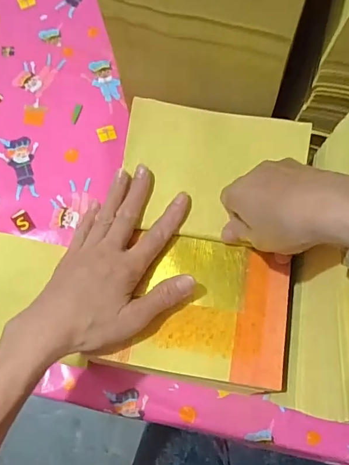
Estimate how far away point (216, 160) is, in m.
0.366
